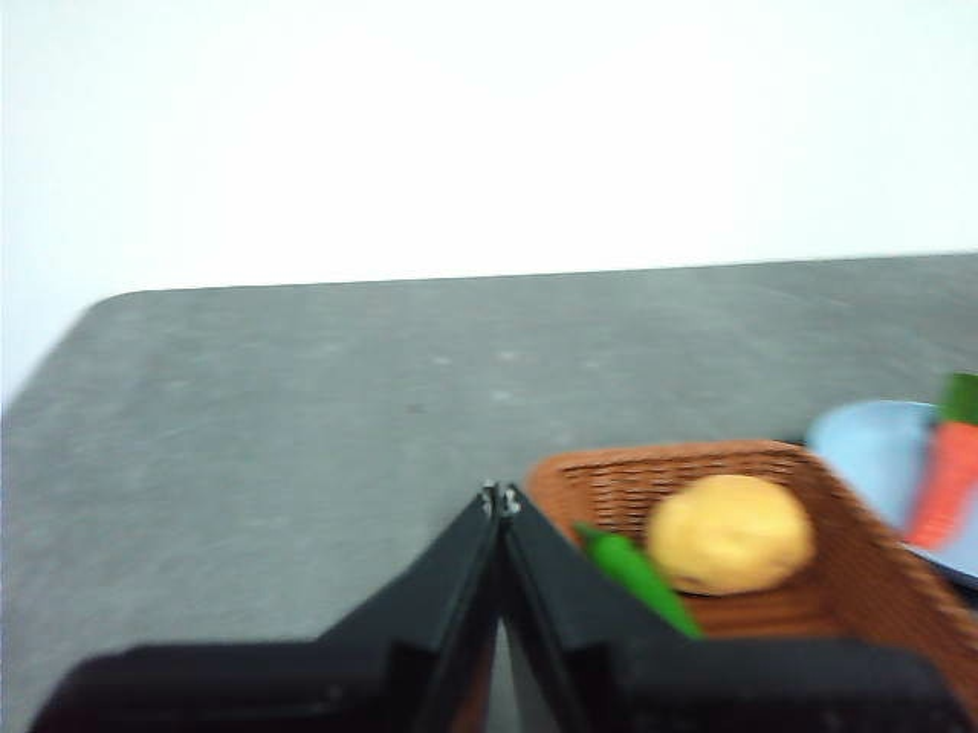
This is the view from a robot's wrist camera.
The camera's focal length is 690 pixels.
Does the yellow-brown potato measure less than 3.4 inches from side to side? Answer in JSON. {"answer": true}
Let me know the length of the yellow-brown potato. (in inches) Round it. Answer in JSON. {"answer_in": 4}
